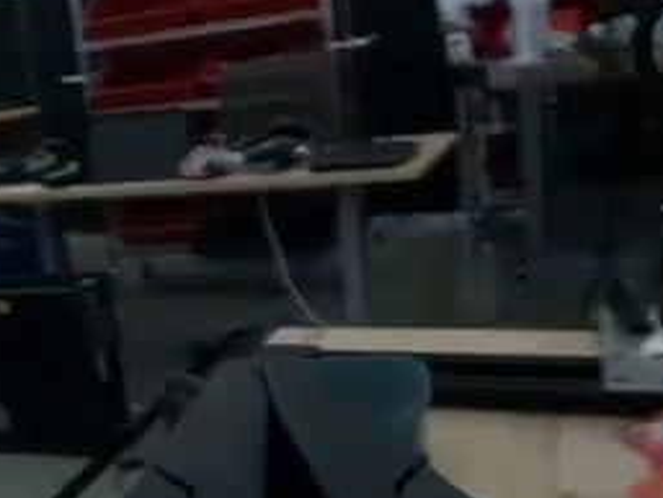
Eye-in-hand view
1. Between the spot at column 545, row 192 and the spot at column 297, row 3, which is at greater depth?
The spot at column 297, row 3
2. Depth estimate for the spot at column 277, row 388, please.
0.09 m
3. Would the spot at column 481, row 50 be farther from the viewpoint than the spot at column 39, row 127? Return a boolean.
False
